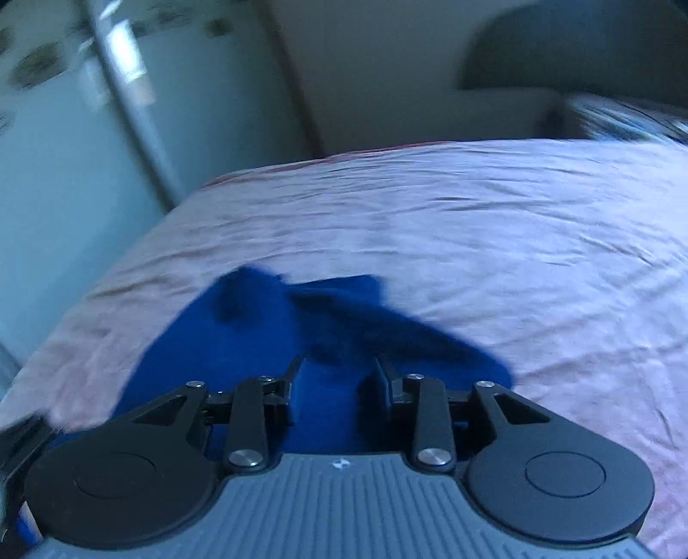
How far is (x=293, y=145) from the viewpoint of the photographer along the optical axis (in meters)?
1.334

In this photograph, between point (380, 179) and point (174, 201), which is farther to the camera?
point (174, 201)

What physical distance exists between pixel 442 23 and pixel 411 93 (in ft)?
1.109

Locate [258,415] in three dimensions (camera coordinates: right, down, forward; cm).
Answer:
(-2.0, 3.2, 7.4)

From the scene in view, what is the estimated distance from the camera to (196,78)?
2.824ft

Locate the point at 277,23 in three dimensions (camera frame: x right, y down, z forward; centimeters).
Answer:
(-28.6, -119.4, 108.9)

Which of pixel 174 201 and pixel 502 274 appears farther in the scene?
pixel 174 201

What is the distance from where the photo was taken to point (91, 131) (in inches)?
24.73

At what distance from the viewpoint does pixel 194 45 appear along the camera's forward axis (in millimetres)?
809

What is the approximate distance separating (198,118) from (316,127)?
65.4 centimetres

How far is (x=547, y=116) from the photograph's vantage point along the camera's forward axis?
2.855 ft

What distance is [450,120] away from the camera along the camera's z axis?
1104mm

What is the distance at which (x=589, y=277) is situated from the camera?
7.05 inches

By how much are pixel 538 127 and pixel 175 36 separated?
133.7 cm

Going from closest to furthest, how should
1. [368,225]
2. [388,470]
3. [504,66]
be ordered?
[388,470], [368,225], [504,66]

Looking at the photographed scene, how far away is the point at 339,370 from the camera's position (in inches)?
5.85

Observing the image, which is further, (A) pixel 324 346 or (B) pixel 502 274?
(B) pixel 502 274

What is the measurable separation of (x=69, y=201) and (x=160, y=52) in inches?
21.88

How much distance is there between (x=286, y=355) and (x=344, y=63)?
1380 mm

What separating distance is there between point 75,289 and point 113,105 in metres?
0.545

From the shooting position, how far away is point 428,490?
0.046 m

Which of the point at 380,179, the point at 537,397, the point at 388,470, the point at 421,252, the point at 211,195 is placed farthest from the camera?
the point at 211,195

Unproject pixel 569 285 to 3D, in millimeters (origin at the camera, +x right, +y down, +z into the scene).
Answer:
(159, 0, 182)
